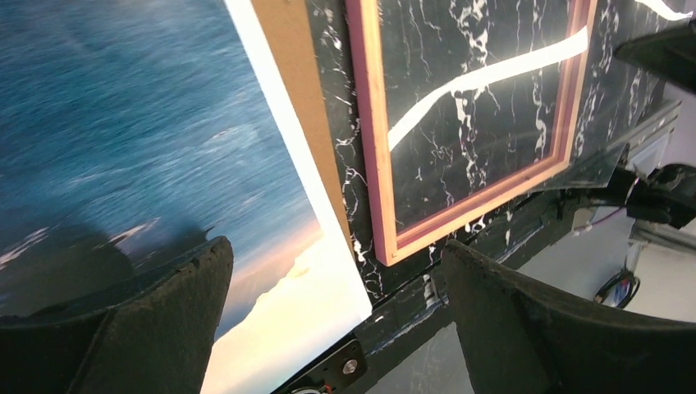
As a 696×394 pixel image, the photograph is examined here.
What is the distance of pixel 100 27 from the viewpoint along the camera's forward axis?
19.7 centimetres

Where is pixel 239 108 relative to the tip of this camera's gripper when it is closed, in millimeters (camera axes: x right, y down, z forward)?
(-71, -83, 104)

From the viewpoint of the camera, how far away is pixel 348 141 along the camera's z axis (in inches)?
12.50

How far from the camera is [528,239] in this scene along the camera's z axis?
1.852 feet

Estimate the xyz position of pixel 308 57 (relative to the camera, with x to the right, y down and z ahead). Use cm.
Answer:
(-2.5, -10.8, 26.8)

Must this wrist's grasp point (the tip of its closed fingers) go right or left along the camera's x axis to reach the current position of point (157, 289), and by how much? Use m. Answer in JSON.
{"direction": "left", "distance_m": 0.044}

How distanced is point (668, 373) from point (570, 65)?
0.522m

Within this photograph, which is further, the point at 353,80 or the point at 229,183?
the point at 353,80

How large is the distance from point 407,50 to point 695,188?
0.494 m

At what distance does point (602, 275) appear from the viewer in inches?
32.37

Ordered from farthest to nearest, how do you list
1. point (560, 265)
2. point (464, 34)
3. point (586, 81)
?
point (560, 265), point (586, 81), point (464, 34)

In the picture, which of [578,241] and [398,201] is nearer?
[398,201]

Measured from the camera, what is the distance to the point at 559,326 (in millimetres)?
69

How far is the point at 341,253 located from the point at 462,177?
17.8cm

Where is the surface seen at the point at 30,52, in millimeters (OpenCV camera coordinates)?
(-165, -79, 186)

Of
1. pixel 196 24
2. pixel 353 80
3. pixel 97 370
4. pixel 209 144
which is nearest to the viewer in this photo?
pixel 97 370

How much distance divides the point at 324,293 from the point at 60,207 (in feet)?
0.755

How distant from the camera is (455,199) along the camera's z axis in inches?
16.86

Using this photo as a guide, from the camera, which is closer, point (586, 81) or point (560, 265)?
point (586, 81)

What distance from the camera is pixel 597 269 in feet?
2.596

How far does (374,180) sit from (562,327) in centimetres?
26.7

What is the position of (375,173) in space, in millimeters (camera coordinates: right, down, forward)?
(31, -25, 323)

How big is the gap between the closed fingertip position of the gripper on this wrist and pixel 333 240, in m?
0.194

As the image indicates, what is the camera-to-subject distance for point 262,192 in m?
0.285

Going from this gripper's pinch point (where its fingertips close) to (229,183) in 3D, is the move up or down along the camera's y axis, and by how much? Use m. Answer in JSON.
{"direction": "up", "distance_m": 0.031}

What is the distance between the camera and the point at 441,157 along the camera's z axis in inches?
15.37

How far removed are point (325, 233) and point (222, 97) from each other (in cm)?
15.1
